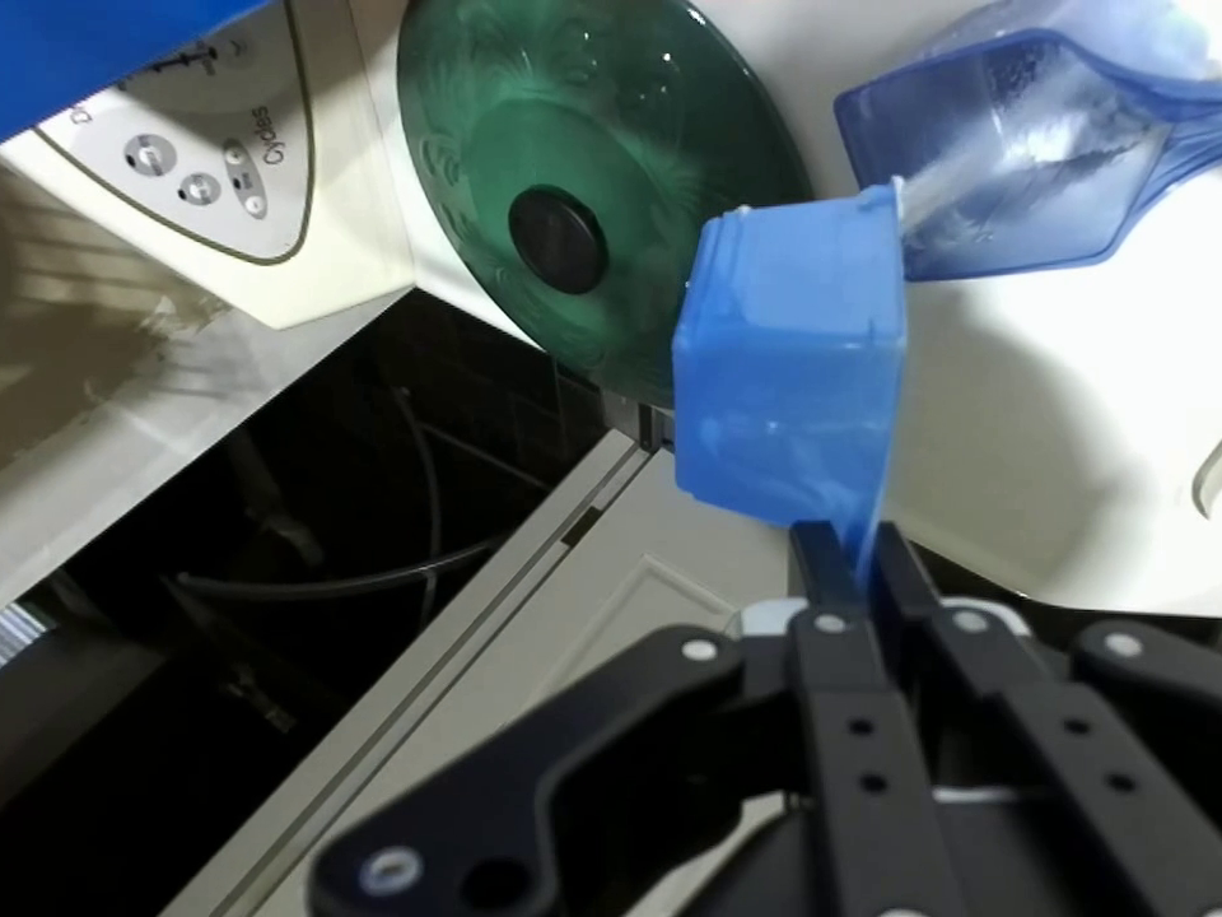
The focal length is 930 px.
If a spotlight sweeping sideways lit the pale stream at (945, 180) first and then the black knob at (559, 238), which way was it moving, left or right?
Left.

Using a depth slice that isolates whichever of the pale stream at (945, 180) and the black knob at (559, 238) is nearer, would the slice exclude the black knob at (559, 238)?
Yes.

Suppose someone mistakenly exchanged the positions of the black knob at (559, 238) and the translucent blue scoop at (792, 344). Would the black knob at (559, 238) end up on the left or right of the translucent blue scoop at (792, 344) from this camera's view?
Right.

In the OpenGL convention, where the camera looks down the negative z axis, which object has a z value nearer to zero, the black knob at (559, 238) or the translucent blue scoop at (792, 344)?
The translucent blue scoop.

